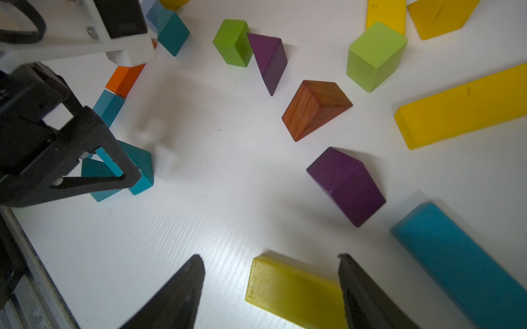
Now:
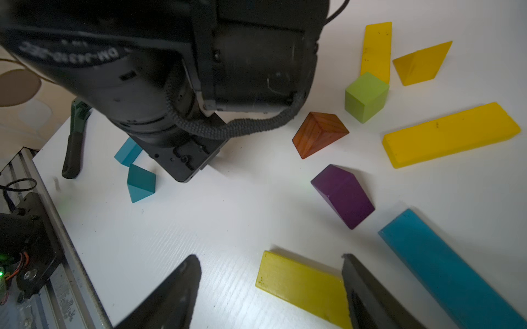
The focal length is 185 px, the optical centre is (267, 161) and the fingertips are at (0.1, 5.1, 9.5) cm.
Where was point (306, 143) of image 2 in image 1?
[299, 121]
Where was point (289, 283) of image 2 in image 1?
[284, 296]
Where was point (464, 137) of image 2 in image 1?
[504, 106]
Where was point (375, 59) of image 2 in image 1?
[385, 4]
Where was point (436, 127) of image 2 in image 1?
[467, 94]
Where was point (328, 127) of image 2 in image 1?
[327, 100]
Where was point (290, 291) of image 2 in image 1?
[285, 305]
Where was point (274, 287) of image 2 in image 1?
[267, 302]
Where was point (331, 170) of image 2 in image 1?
[332, 156]
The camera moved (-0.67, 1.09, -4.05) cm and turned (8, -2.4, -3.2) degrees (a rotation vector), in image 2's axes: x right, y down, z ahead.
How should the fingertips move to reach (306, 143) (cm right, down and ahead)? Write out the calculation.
Match in image 1: (299, 121)
Lens distortion: small
With the camera's turn undone = (299, 121) rotated by (-8, 2.4, 3.2) degrees = (308, 149)
Disparity in y = 149 - 143 = 6 px, too small to triangulate
Depth ≈ 20.3 cm
Right of the camera ≈ 4.2 cm
Down from the camera ≈ -1.8 cm
From the fingertips = (right, down, depth) - fingertips = (4.2, -1.8, 20.3) - (0.1, 5.1, 9.5) = (4.1, -6.9, 10.8) cm
If I closed now, would that point be between the fingertips? no
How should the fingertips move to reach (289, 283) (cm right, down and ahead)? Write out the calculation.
Match in image 1: (284, 296)
Lens distortion: small
With the camera's turn undone = (284, 296) rotated by (-8, 2.4, 3.2) degrees = (285, 342)
Disparity in y = 342 - 283 = 59 px
Pixels from centre = 342 - 161 = 181 px
Depth = (focal length × move down - pixels from centre × move ahead) / disparity = (185 × 1.09 - 181 × (-4.05)) / 59 = (201.65 - (-733.05)) / 59 = 934.7 / 59 = 15.8 cm
Right of the camera ≈ 1.9 cm
Down from the camera ≈ 9.8 cm
From the fingertips = (right, down, depth) - fingertips = (1.9, 9.8, 15.8) - (0.1, 5.1, 9.5) = (1.8, 4.7, 6.3) cm
If I closed now, would that point be between the fingertips? no
